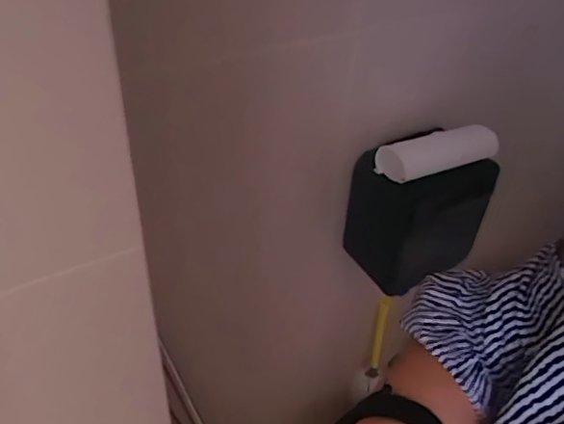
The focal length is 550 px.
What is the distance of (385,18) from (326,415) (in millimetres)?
1073

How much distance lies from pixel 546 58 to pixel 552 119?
0.682 feet

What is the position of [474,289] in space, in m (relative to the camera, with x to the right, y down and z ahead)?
(0.152, 0.061, 0.435)

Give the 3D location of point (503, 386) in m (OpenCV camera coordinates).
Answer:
(0.159, 0.125, 0.395)

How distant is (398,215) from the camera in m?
0.872

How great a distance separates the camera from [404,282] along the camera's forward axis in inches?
38.51

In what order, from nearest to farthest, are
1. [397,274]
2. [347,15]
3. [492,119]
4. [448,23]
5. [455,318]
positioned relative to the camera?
[455,318] < [347,15] < [448,23] < [397,274] < [492,119]

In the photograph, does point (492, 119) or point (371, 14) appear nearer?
point (371, 14)

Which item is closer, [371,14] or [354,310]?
[371,14]

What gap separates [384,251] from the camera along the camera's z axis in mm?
929

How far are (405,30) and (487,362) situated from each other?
0.549 m

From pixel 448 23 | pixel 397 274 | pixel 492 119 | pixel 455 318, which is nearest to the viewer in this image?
pixel 455 318

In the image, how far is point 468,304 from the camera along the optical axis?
422mm

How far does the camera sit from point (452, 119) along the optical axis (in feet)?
3.547

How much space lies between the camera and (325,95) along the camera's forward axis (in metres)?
0.912

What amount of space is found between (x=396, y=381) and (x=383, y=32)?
1.026 metres

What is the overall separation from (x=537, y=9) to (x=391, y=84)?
258mm

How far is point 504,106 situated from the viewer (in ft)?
3.608

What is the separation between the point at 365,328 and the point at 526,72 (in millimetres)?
737

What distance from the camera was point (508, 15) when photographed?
34.64 inches

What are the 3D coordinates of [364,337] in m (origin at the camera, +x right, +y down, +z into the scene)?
(0.216, 0.329, 1.445)

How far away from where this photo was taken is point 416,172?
33.16 inches

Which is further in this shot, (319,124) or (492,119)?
(492,119)
